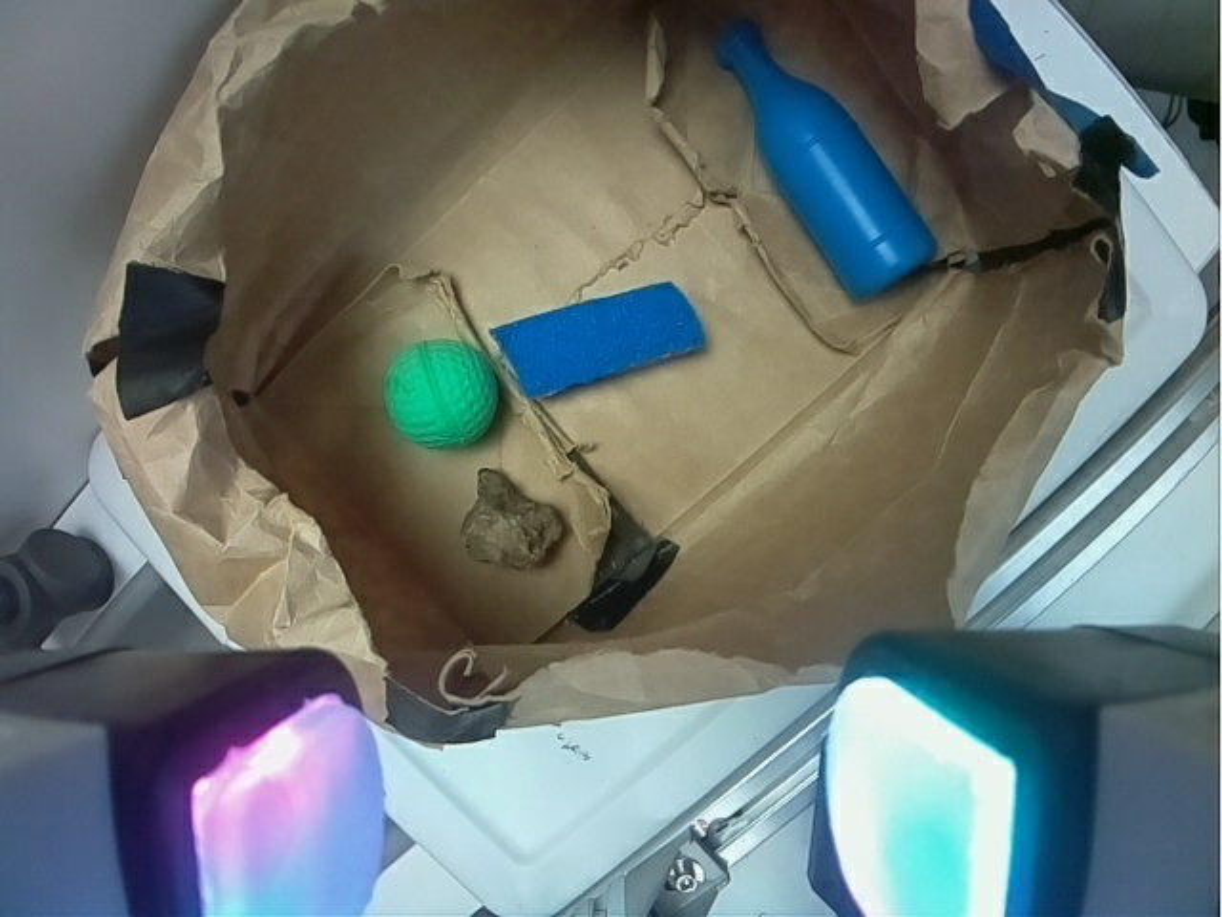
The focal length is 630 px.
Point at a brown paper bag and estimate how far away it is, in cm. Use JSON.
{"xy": [289, 209], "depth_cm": 21.9}
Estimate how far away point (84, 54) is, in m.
0.154
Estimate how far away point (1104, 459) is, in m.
0.239
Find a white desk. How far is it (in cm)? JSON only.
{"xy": [575, 795], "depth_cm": 26.5}
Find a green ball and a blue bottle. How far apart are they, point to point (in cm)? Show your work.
Green ball: at (443, 392), depth ≈ 21.3 cm
Blue bottle: at (825, 161), depth ≈ 21.1 cm
Offset across the image ≈ 15.3 cm
Depth offset = 21.3 − 21.1 = 0.2 cm
Straight-line distance = √(offset across the image² + depth offset²) = √(15.3² + 0.2²) = 15.3 cm
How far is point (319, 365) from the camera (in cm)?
25.2
